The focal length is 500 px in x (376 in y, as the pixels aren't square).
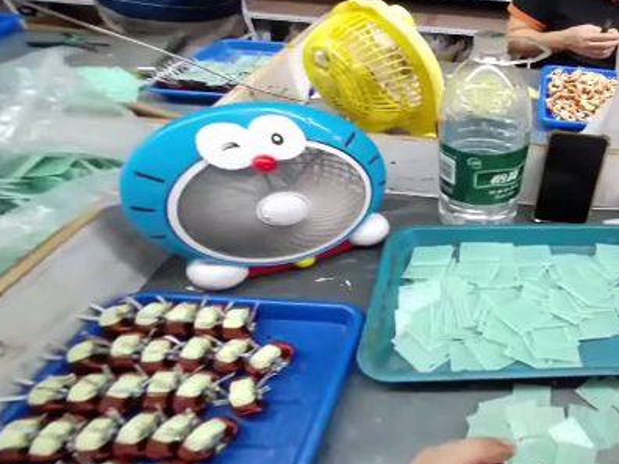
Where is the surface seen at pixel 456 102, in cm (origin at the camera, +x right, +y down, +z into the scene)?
(14.5, -17.9, 49.3)

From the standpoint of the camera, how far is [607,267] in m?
0.516

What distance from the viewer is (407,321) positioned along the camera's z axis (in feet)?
1.724

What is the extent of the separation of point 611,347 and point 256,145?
423mm

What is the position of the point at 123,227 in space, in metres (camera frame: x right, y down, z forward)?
(-0.170, -0.007, 0.617)

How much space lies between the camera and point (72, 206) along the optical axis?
1.938ft

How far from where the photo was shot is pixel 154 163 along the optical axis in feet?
1.626

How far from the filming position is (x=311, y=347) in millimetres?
546

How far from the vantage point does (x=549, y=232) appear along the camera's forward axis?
571mm

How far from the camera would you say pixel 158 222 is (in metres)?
0.535

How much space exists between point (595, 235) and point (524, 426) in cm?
32.1

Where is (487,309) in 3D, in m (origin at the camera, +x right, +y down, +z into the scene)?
(0.179, 0.111, 0.500)

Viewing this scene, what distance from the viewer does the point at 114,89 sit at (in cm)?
111.4

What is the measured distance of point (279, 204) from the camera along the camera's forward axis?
0.532 metres

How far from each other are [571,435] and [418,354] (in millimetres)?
172
